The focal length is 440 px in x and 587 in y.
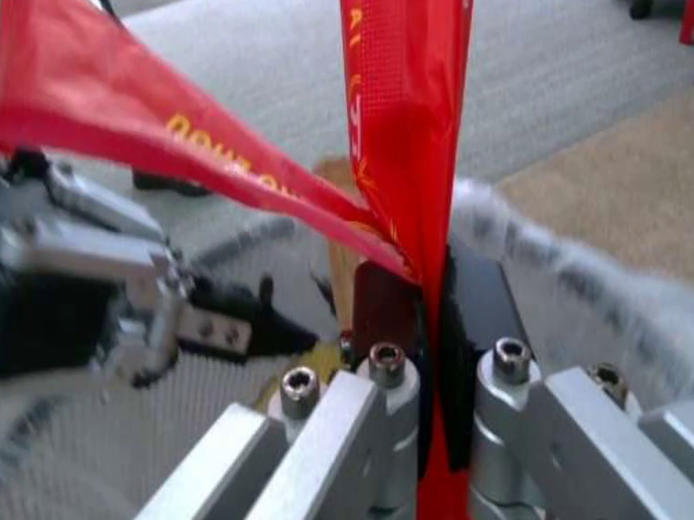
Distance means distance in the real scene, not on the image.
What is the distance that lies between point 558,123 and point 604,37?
1.423ft

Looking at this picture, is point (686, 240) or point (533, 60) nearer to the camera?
point (686, 240)

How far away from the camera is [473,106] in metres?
1.095

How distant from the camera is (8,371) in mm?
118

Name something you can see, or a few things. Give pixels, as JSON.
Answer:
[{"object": "wrapper", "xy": [407, 100]}]

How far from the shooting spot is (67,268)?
0.124 metres

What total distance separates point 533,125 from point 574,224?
30.2 cm

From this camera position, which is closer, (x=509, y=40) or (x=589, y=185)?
(x=589, y=185)

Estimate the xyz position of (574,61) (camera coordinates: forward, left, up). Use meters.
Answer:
(1.152, -0.628, 0.411)

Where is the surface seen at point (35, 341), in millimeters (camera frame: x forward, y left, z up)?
(121, 82, -16)

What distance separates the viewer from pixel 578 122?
953mm

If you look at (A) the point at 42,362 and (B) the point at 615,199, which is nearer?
(A) the point at 42,362

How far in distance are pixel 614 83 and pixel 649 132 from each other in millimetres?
205

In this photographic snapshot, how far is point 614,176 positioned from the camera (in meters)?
0.804

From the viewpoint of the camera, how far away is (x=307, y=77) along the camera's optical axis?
1.387m

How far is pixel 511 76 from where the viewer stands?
1.171 metres

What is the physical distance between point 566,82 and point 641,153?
0.315 m

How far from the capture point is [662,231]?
687 mm
